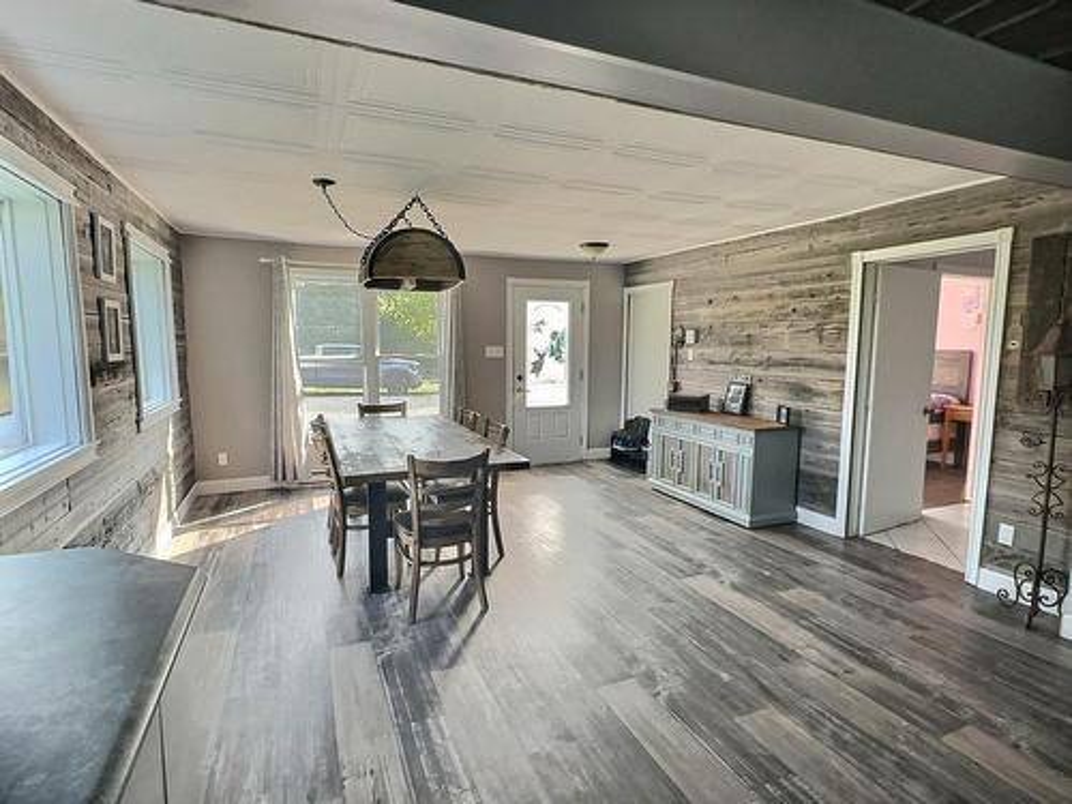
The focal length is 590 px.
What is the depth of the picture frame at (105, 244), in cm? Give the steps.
Edges: (102, 216), (107, 281)
True span ≈ 33.3 cm
Span in the image = sqrt((107 - 102)^2 + (281 - 216)^2) = 65 px
Depth = focal length * true span / span in the image = 590 * 33.3 / 65 = 302.3 cm
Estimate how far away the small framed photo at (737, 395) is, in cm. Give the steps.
Edges: (737, 379), (737, 415)
True span ≈ 30.7 cm
Span in the image = 415 - 379 = 36 px
Depth = focal length * true span / span in the image = 590 * 30.7 / 36 = 503.1 cm
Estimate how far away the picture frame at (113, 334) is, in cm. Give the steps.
Edges: (109, 298), (116, 362)
True span ≈ 33.7 cm
Span in the image = sqrt((116 - 109)^2 + (362 - 298)^2) = 64 px
Depth = focal length * true span / span in the image = 590 * 33.7 / 64 = 310.7 cm
